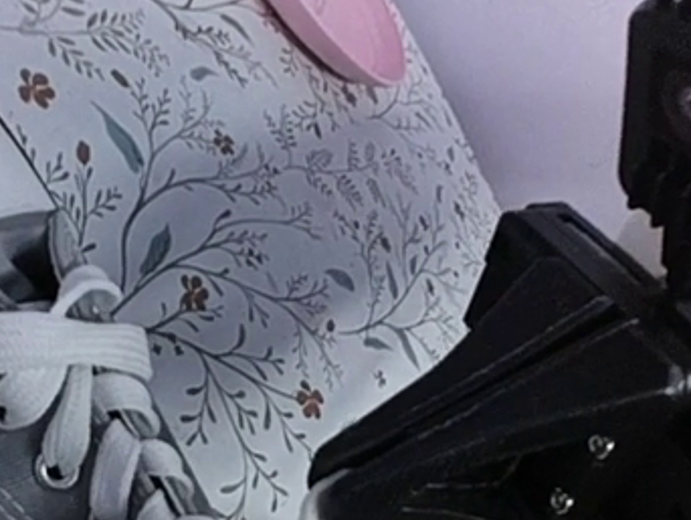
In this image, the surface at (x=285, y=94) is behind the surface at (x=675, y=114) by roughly 26 cm.
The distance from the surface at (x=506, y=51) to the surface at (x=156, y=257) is 57 cm.
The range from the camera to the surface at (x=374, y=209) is 43 cm.
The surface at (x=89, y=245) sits 22 cm from the camera.
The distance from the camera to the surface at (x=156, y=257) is 24 cm.
